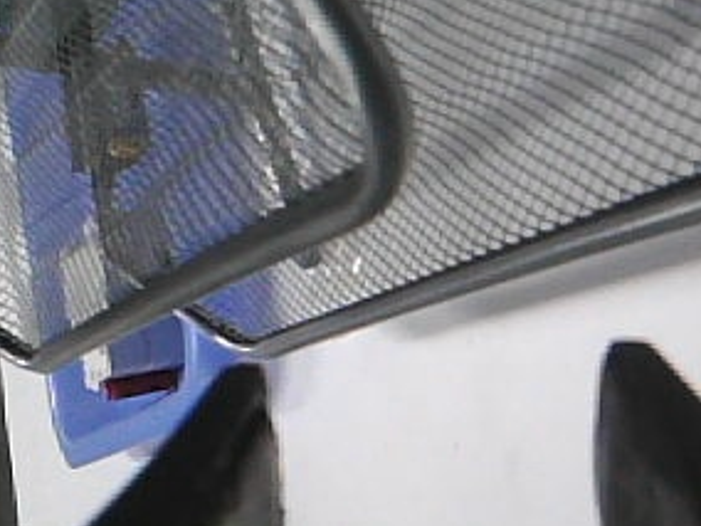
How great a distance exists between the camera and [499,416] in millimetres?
331

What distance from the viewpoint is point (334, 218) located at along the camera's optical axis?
0.153 metres

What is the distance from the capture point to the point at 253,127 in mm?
197

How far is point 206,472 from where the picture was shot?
9.3 centimetres

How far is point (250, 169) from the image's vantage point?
195mm

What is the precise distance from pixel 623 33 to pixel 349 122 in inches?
5.70

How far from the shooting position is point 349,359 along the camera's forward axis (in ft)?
1.359

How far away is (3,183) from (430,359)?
0.132 m

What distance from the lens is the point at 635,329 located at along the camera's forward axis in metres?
0.275

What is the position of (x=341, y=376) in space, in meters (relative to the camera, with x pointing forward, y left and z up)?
(0.421, 0.003, -0.038)

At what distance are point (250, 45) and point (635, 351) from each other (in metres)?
0.108

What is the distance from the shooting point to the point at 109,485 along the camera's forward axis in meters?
0.666

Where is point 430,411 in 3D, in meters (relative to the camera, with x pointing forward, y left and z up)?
(0.367, -0.024, -0.043)

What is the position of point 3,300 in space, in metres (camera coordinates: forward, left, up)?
(0.346, 0.095, -0.010)

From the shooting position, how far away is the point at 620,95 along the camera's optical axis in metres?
0.267

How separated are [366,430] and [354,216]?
26.5 cm
